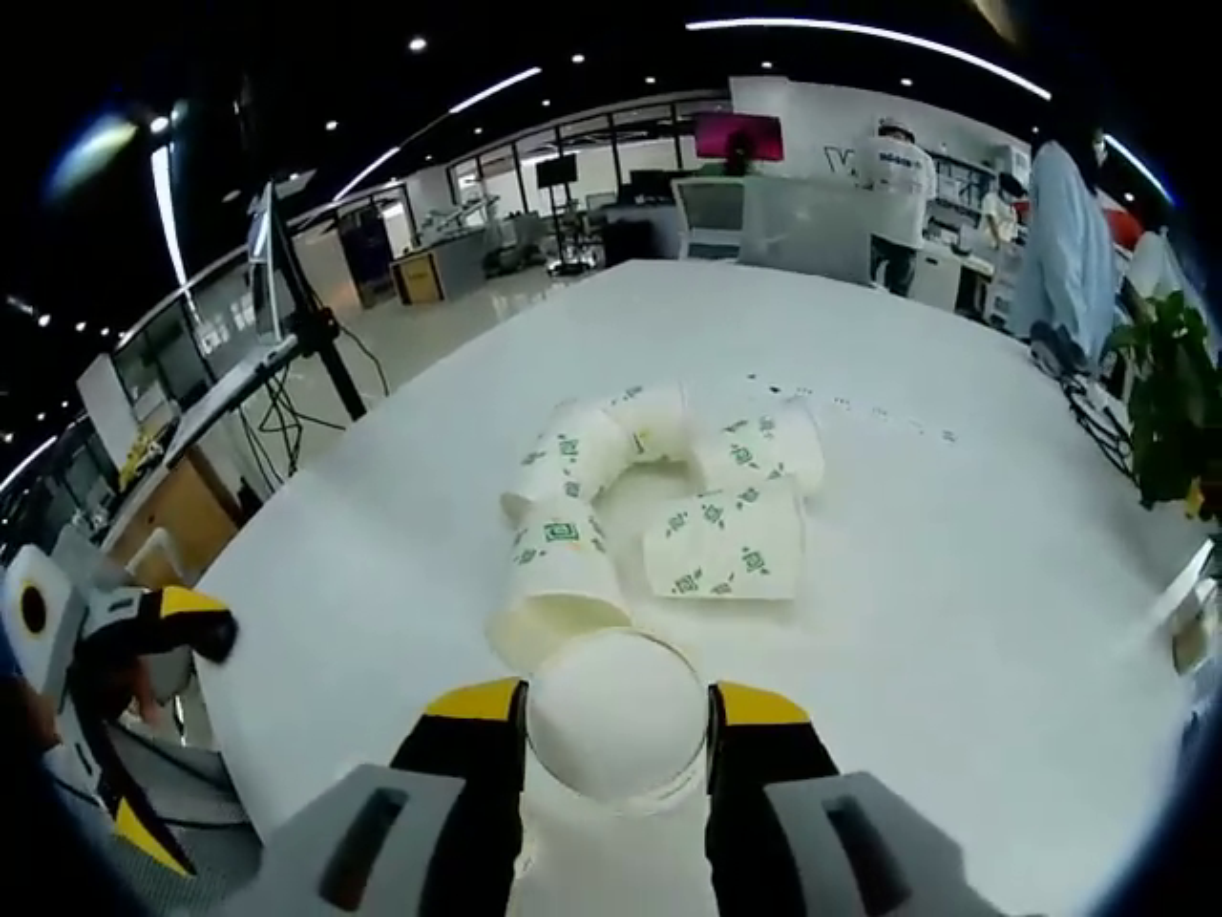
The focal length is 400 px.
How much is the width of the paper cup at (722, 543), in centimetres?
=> Best guess: 5.6cm.
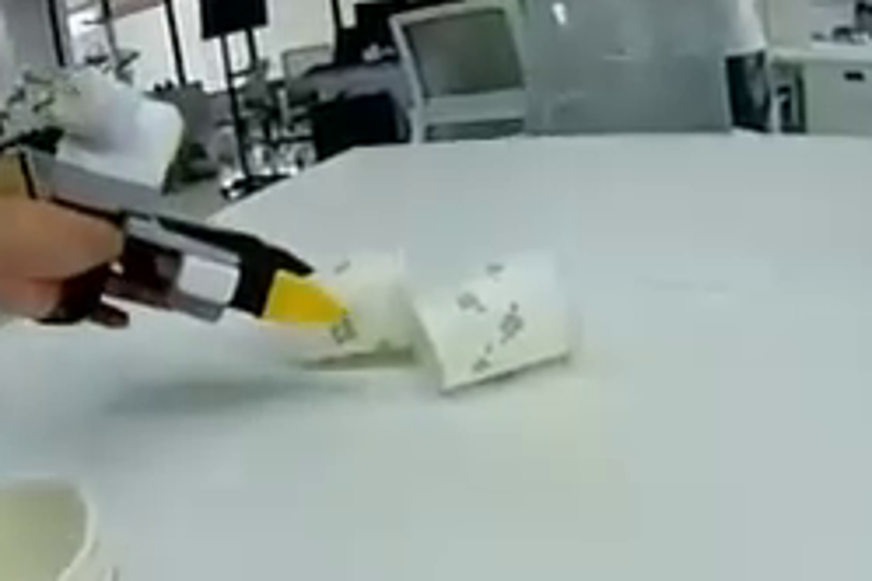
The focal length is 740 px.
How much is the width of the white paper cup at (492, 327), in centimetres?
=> Best guess: 5.7cm.
